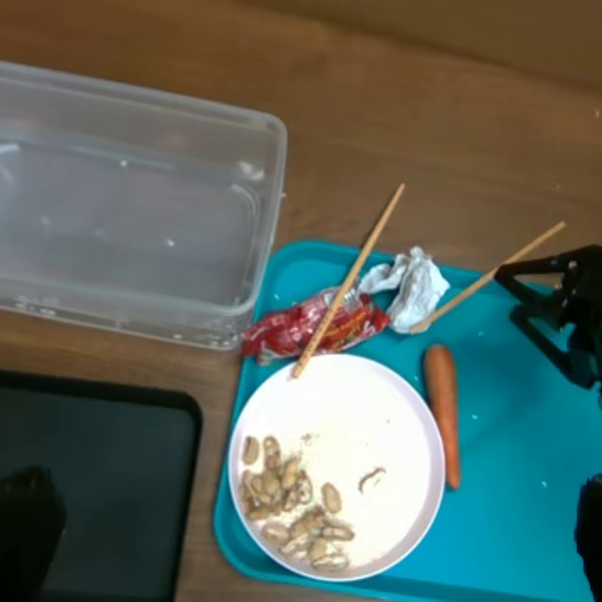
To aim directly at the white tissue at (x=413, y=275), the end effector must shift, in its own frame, down.
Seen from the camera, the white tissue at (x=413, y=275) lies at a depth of 49 centimeters.
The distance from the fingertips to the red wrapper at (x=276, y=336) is 39 centimeters.
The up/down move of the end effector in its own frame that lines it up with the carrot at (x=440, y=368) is 20 centimeters down.
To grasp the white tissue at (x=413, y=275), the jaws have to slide right.
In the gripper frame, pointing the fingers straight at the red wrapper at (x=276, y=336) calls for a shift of 4 centimeters to the left and 17 centimeters down.
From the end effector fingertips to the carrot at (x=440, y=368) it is 42 centimeters.
